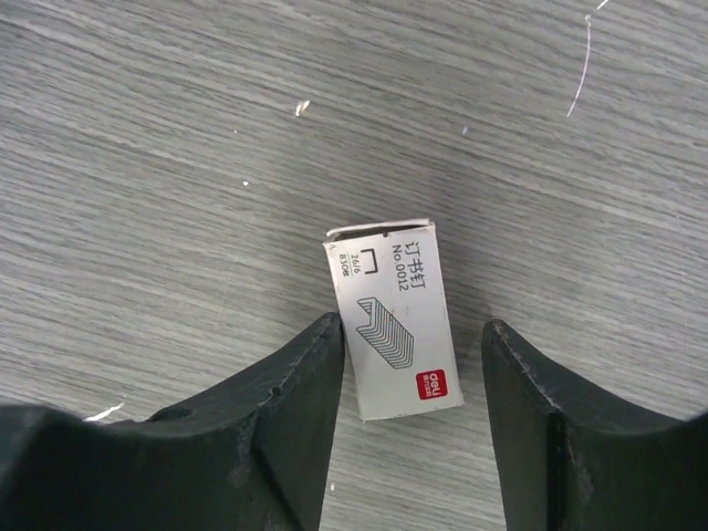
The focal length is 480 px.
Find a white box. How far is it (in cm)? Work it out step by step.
Location: (384, 277)
Opposite edges: (377, 223), (408, 414)
Span in the image = sqrt((408 - 377)^2 + (414 - 223)^2) = 193 px
Real span ≈ 5.6 cm
Depth = focal length * real span / span in the image = 480 * 5.6 / 193 = 13.9 cm
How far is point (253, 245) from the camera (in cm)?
14.7
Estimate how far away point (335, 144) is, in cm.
14.2
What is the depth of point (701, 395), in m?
0.159
